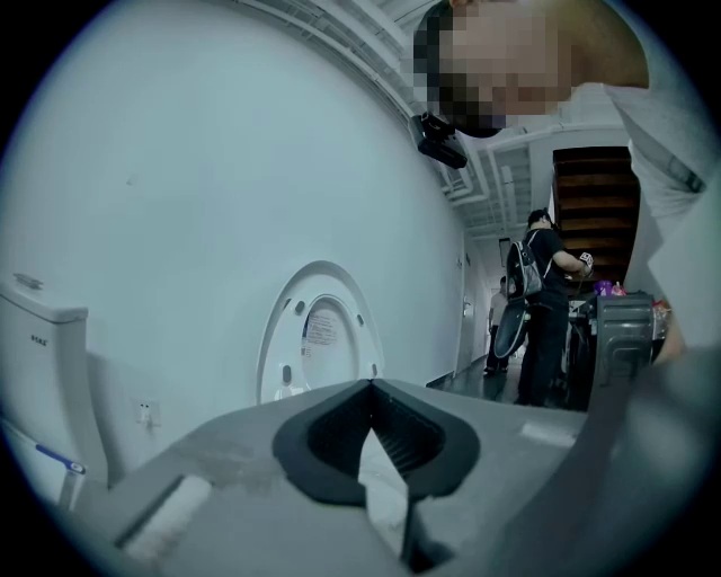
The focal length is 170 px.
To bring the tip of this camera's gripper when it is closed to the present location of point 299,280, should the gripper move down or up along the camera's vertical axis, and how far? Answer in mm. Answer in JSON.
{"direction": "up", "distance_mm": 89}

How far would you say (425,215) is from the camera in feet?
4.444

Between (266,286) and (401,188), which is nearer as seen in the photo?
(266,286)

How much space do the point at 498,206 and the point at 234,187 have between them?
9.522 ft

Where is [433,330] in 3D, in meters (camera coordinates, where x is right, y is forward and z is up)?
(0.588, 1.381, -0.337)

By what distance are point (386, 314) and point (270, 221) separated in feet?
2.296

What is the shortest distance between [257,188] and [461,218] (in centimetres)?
278.0

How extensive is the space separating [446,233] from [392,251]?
115.0cm

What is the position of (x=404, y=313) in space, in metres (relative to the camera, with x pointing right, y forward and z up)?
(0.256, 1.051, -0.142)

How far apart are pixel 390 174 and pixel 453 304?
1.506 meters

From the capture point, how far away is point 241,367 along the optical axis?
0.407 meters

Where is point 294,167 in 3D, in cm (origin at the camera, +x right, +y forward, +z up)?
(-27.0, 54.5, 48.1)

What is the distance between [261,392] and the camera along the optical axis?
28.6cm

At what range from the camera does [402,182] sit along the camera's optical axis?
1118 millimetres

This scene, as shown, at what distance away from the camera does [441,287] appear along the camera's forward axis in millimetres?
1539

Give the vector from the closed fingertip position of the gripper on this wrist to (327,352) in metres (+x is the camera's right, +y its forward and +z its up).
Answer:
(-0.127, 0.411, -0.141)

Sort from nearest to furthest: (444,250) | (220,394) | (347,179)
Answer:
(220,394), (347,179), (444,250)

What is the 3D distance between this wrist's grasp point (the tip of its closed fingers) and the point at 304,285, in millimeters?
448

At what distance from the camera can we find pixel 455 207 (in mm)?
2145

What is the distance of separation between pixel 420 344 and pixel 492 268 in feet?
12.167

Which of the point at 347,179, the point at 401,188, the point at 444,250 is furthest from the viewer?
the point at 444,250

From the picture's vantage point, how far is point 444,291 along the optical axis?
5.255ft

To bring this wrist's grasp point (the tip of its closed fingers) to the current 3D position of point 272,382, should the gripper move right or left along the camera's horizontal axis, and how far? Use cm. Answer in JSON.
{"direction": "left", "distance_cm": 20.1}

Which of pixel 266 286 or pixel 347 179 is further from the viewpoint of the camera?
pixel 347 179

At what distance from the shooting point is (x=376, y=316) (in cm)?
85.4

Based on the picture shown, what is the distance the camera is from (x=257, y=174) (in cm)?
44.9

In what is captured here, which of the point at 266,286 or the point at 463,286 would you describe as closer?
the point at 266,286
